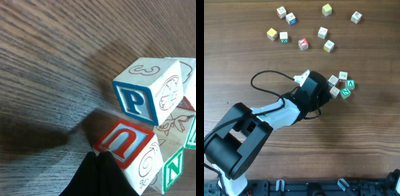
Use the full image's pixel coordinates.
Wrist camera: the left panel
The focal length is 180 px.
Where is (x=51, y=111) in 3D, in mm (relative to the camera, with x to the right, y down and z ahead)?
(-23, 7, 90)

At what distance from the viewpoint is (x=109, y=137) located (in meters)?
0.112

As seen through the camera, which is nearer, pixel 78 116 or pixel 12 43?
pixel 12 43

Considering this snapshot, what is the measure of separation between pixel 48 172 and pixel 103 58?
0.234 feet

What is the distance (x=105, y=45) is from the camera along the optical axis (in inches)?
4.07

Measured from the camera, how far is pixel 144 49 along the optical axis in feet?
0.415

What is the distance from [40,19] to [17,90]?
0.033 m

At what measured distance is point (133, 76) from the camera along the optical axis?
105 mm

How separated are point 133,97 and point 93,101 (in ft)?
0.079

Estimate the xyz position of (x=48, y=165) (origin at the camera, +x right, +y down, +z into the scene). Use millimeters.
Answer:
(-27, 36, 96)

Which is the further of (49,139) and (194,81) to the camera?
(194,81)

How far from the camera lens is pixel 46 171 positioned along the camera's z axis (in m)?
0.096

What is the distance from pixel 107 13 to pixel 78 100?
0.170 feet

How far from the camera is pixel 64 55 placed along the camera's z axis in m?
0.088

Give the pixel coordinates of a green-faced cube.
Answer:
(194, 130)

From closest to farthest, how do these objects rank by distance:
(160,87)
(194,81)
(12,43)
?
(12,43) → (160,87) → (194,81)

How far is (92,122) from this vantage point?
0.359 feet

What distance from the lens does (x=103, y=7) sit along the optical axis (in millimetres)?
97
